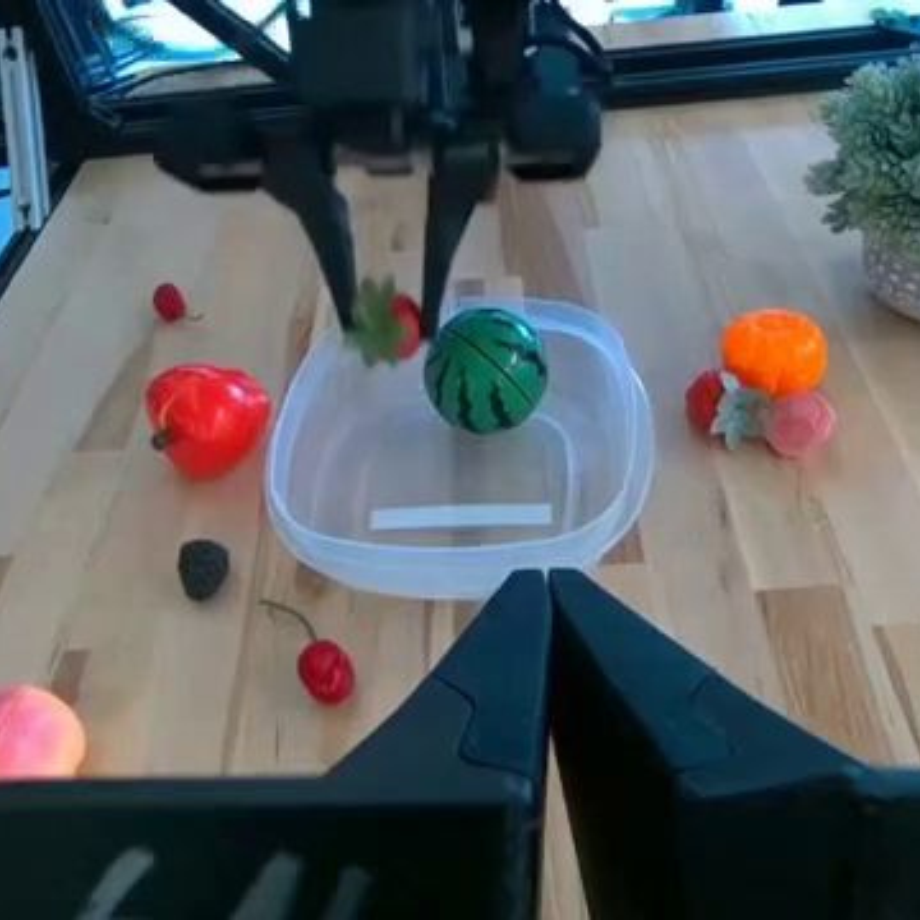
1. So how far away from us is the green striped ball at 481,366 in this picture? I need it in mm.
386
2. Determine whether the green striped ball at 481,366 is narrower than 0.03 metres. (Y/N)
N.
